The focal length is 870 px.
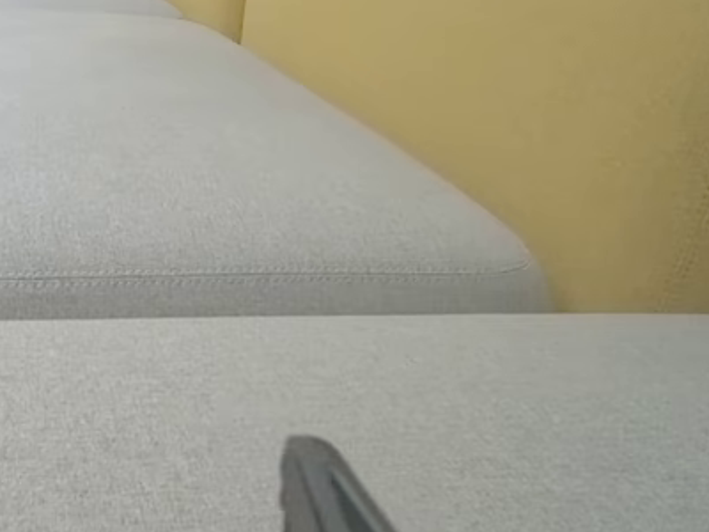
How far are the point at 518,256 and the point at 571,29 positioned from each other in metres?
0.210

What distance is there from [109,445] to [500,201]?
0.633 meters

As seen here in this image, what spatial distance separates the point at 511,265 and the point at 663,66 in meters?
0.176

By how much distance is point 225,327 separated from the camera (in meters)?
0.461

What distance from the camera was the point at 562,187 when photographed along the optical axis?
0.831 m

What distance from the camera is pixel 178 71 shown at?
107.5 centimetres

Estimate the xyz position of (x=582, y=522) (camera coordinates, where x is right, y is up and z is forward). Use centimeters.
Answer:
(8.1, -9.4, 33.6)

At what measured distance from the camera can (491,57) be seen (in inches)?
36.85

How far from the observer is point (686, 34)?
73.1 cm

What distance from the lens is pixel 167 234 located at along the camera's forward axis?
638mm

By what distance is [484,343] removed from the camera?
0.485m

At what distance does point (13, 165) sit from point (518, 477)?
1.652ft

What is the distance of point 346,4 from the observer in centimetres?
124.4

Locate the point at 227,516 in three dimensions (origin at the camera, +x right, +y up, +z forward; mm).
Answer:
(-42, -87, 297)

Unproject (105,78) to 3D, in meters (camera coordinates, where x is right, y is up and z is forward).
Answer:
(-0.277, 0.214, 0.980)

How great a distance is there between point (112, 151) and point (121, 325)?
12.84 inches

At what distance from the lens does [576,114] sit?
32.44 inches
